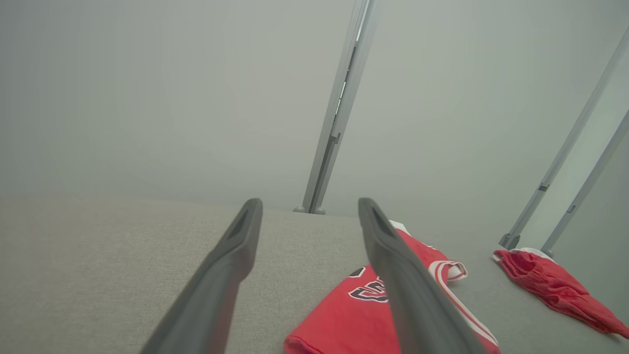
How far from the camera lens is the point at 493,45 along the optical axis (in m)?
0.714

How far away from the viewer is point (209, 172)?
68.3 cm

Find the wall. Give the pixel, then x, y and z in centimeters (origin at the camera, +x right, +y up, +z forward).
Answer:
[148,99], at (-40.0, 21.7, 56.9)

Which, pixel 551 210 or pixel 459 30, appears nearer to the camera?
pixel 459 30

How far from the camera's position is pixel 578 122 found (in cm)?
88.2

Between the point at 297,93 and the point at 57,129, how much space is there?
0.588 meters

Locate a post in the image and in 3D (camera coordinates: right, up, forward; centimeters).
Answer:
[543, 186], at (95.2, 1.3, 96.6)

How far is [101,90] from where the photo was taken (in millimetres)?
534

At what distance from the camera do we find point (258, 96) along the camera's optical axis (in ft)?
2.066

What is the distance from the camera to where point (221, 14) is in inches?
20.88

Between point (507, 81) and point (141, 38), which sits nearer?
point (141, 38)

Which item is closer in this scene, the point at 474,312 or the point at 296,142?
the point at 474,312

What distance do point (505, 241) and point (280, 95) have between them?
1.173m

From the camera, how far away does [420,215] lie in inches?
36.61

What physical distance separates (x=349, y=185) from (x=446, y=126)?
378mm

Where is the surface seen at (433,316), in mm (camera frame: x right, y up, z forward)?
(28, -30, 57)

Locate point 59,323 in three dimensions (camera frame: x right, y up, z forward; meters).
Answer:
(-0.212, -0.112, 0.187)

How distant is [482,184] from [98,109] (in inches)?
48.43

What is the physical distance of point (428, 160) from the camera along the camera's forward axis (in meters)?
0.835
